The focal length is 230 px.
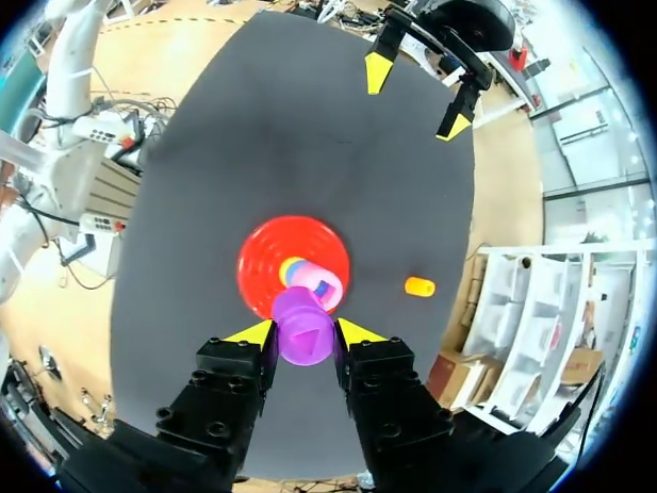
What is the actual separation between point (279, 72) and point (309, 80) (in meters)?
0.060

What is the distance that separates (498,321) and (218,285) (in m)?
1.799

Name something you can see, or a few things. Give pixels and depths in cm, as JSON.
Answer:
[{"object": "purple cylinder", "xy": [302, 328], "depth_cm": 10.8}, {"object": "orange cylinder", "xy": [421, 288], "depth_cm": 37.6}]

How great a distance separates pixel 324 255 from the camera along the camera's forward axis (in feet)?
1.081

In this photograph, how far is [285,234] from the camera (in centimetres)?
31.3

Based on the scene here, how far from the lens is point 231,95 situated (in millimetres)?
306

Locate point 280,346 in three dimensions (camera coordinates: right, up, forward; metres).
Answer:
(-0.024, -0.052, 0.106)

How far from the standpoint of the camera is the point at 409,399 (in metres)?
0.060

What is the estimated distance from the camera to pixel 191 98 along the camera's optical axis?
0.936 ft

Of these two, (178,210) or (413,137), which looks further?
(413,137)

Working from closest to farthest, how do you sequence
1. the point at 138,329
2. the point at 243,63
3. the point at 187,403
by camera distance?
the point at 187,403
the point at 138,329
the point at 243,63

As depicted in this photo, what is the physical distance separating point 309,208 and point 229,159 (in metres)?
0.151

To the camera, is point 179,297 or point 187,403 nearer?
point 187,403

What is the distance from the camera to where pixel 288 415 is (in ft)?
1.113

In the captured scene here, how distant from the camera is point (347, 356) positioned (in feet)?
0.282

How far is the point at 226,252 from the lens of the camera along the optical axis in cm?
31.3

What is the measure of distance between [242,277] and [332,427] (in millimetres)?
371

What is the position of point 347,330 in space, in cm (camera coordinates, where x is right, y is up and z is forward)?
(1.0, -4.1, 10.6)
